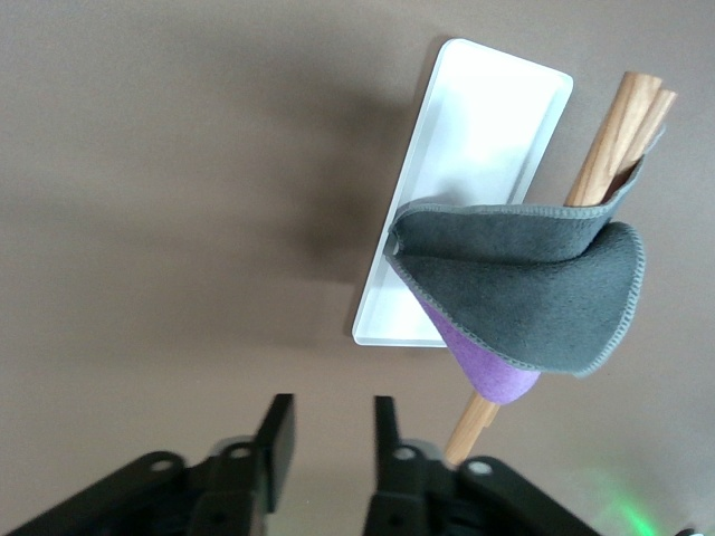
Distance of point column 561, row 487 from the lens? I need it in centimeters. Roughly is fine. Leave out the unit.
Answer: 65
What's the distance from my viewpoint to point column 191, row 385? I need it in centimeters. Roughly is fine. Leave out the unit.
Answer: 35
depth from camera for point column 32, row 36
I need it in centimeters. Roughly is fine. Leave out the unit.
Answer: 21
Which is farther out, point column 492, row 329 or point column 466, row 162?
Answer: point column 466, row 162
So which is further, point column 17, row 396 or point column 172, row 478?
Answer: point column 17, row 396
